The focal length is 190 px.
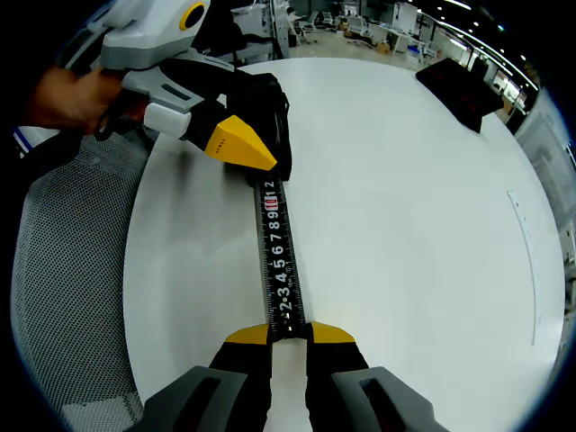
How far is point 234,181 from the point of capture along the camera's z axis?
178 mm

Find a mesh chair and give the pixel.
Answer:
(67, 288)

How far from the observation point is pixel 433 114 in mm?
218

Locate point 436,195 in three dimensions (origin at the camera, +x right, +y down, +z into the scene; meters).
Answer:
(0.158, -0.036, 0.158)

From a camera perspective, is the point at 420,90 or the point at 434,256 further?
the point at 420,90

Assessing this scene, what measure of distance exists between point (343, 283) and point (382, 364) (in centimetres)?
7.6

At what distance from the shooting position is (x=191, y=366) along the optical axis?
0.11m

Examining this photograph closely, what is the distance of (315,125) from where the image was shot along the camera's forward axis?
0.20m

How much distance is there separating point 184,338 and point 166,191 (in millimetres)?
158

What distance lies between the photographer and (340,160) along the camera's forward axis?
179mm

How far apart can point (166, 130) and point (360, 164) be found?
0.578 feet

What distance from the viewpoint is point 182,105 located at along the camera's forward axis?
3.65 inches

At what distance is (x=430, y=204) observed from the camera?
15.5 centimetres

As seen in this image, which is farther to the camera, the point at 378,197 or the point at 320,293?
the point at 378,197

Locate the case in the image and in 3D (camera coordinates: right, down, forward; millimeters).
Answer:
(263, 108), at (-21, -93, 124)

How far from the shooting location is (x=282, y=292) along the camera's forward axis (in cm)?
11.4

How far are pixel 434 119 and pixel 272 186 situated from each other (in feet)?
1.00

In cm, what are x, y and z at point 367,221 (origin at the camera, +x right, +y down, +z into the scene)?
(6.6, -0.6, 15.2)
